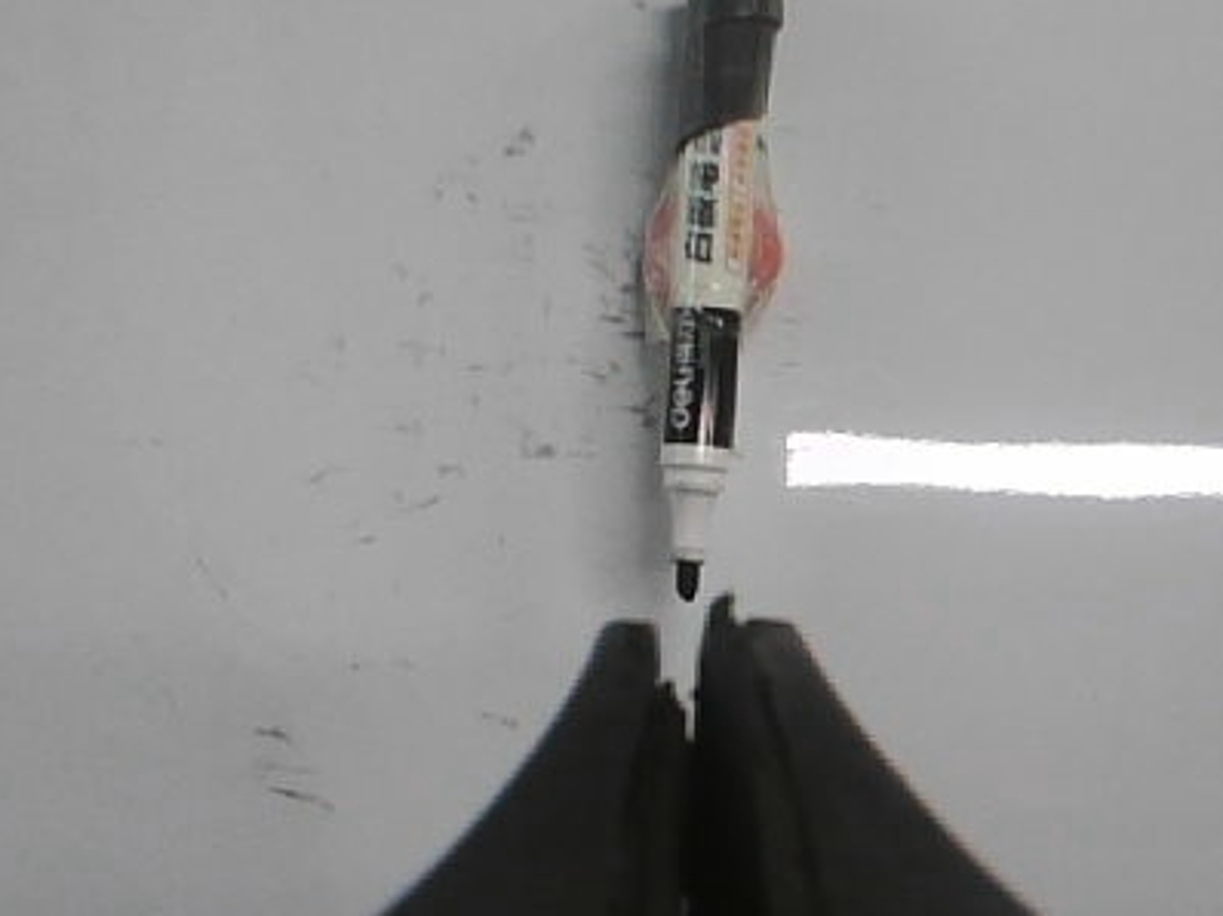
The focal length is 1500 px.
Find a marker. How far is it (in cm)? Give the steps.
Position in the image: (714, 253)
Edges: (643, 261), (782, 261)
Apparent size = 782 − 643 = 139 px
True size ≈ 2.9 cm
Depth = focal length × true size / apparent size = 1500 × 2.9 / 139 = 31.3 cm
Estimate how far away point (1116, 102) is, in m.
0.335
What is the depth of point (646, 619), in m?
0.322
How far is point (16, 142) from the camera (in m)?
0.329
